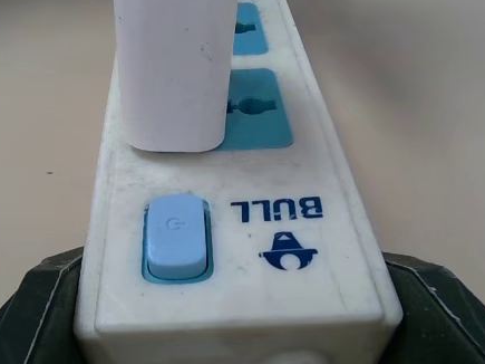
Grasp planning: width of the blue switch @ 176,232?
approximately 1 cm

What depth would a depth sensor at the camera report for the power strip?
approximately 7 cm

